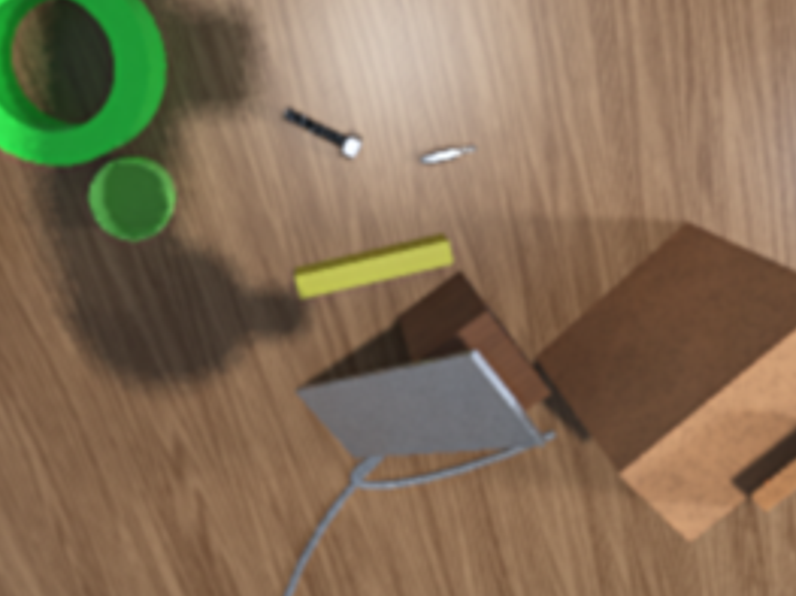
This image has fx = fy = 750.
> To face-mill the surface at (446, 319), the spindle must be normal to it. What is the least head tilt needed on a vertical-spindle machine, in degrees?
89
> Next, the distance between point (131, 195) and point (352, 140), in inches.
5.8
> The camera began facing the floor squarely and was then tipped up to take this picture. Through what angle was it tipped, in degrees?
19
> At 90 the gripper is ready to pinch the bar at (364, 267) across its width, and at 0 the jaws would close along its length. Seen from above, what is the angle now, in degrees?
13
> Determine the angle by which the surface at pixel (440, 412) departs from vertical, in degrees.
46
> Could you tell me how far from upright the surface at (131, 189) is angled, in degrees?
90
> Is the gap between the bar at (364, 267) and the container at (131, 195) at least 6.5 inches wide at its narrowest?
No
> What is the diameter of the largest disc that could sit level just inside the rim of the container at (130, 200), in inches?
1.9
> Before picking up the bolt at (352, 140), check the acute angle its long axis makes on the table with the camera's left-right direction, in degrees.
28
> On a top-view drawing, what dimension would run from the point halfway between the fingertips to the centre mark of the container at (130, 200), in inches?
4.6
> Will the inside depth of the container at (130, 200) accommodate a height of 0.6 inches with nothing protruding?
Yes
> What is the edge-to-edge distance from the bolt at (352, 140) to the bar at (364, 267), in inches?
2.4
